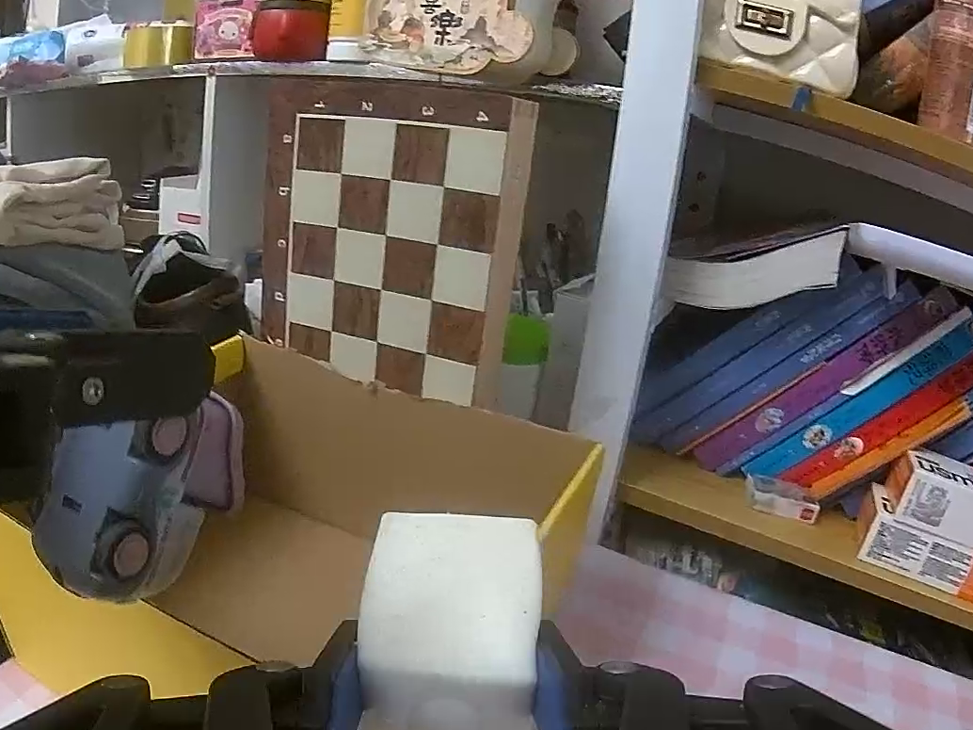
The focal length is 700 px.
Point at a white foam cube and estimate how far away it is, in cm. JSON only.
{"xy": [449, 629], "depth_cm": 12.8}
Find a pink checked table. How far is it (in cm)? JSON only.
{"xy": [750, 626], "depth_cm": 42.4}
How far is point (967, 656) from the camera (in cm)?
50.1
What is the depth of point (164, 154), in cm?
91.7
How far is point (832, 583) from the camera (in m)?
0.54
